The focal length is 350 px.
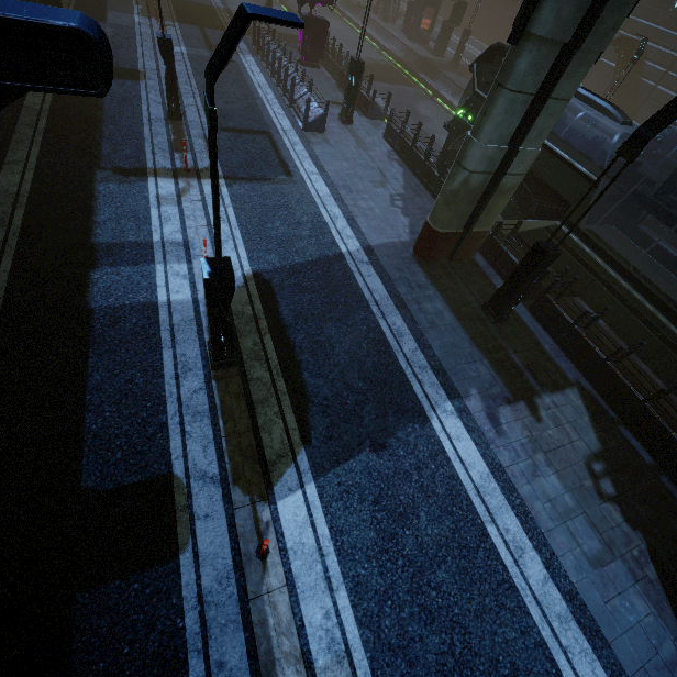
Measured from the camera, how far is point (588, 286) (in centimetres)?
1040

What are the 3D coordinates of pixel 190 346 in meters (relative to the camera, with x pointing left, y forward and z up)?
(3.12, 7.44, -0.17)

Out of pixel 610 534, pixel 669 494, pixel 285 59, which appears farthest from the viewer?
pixel 285 59

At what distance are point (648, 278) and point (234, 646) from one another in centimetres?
1248

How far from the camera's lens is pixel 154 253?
29.0 ft

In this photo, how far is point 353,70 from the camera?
14925mm

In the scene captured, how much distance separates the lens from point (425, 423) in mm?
7510

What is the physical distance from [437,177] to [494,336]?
7.34 metres

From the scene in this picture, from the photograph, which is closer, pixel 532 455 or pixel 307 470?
pixel 307 470

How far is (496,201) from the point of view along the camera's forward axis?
991 cm

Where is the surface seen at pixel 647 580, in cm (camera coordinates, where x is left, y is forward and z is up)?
(-569, 648, -446)

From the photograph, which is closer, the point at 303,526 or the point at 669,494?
the point at 303,526

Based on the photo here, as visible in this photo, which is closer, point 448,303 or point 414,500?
point 414,500

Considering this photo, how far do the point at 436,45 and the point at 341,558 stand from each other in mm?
37981

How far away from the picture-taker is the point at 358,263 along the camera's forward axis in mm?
10366

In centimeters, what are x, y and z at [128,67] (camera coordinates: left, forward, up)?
(916, 1525, 1179)

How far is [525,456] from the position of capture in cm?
754

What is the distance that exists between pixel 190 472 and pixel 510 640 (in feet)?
18.7

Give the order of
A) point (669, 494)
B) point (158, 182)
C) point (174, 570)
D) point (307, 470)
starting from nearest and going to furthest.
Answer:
point (174, 570), point (307, 470), point (669, 494), point (158, 182)

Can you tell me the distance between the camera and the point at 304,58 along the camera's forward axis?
20.4 meters

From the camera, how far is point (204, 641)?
186 inches

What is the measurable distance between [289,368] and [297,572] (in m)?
3.68

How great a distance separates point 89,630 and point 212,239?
826cm
